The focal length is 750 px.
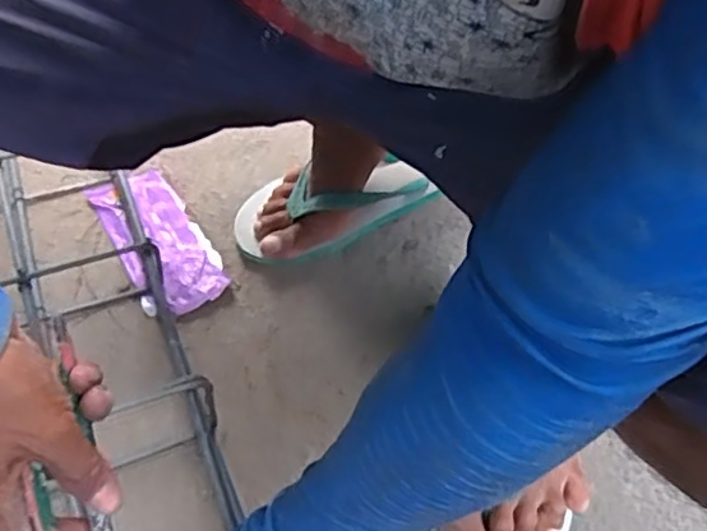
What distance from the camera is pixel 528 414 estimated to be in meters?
0.269

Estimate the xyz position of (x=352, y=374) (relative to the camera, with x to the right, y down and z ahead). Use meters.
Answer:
(-0.001, 0.098, 0.677)

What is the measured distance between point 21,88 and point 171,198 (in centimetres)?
32.0

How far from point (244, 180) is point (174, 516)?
1.216 ft

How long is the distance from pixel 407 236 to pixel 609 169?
1.860 feet

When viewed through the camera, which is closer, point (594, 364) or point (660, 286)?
point (660, 286)

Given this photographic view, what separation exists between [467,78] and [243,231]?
48.1 centimetres

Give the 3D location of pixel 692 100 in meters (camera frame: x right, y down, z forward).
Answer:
(0.088, -0.043, 0.195)

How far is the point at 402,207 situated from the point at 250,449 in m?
0.289

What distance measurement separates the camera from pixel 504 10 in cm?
25.7

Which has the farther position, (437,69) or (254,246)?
(254,246)

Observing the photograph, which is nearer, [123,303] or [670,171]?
[670,171]

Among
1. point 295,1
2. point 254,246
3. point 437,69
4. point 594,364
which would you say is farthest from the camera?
point 254,246

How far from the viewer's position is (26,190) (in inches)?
32.65

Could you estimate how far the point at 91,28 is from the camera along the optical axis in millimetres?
487

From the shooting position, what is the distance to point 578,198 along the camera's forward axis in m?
0.223

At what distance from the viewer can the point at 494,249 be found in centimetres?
26.5

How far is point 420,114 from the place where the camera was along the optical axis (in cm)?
41.5

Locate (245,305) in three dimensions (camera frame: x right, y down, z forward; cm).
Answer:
(-10.5, 3.9, 73.0)

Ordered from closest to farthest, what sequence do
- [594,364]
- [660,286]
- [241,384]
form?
[660,286]
[594,364]
[241,384]

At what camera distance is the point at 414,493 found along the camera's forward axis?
31.8 cm

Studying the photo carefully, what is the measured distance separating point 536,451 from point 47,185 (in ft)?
2.344

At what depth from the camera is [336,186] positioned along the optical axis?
2.422 ft
